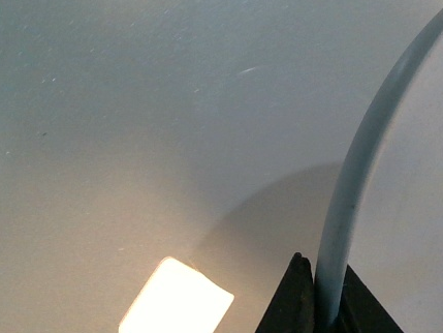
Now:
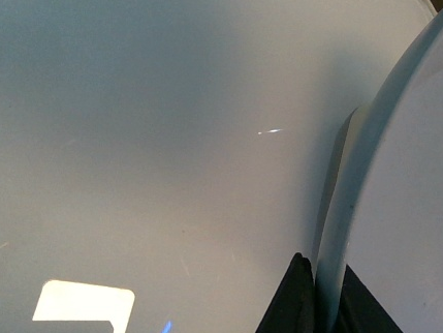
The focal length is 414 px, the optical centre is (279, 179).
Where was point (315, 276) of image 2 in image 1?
on the gripper
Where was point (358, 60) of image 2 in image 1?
out of view
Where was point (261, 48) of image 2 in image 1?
out of view
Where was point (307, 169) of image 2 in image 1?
out of view
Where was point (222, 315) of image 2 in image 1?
out of view
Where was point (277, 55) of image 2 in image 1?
out of view
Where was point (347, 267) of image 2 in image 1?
on the gripper
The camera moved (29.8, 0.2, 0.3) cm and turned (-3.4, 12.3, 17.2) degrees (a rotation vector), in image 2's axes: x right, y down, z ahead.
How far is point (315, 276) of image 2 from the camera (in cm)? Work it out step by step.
In image 1: it moves with the camera, so can't triangulate
Depth by eye ≈ 8.8 cm
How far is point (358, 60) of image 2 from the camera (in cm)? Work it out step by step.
In image 1: out of view, so can't triangulate
Depth by eye ≈ 52.9 cm
